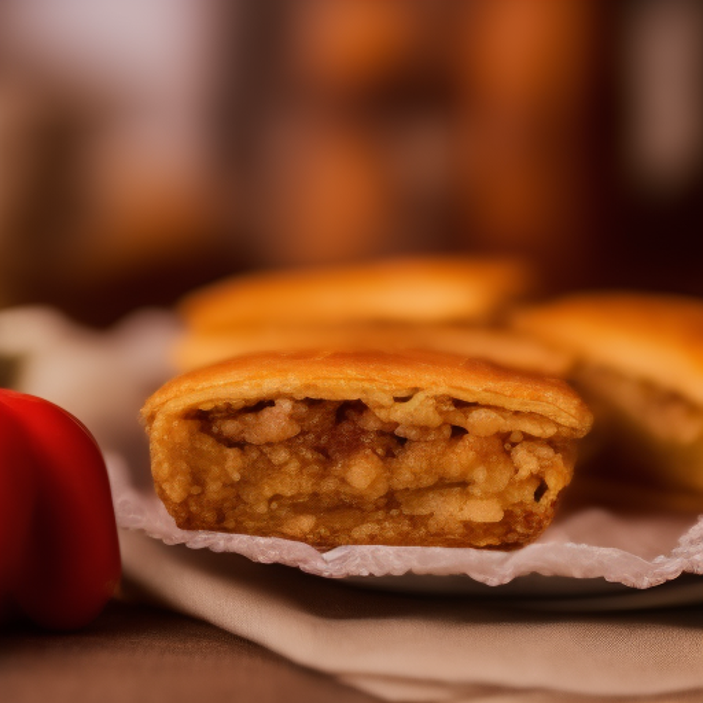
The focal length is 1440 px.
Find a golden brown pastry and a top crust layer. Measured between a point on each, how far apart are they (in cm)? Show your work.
Golden brown pastry: pixel (365, 446), depth ≈ 29.6 cm
Top crust layer: pixel (368, 383), depth ≈ 29.1 cm
Difference across the image ≈ 1.3 cm
Depth difference = 29.6 - 29.1 = 0.5 cm
Distance = sqrt(difference across the image^2 + depth difference^2) = sqrt(1.3^2 + 0.5^2) = 1.4 cm
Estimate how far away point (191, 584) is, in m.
0.29
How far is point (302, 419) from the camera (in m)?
0.30
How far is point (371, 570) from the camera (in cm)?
28.6
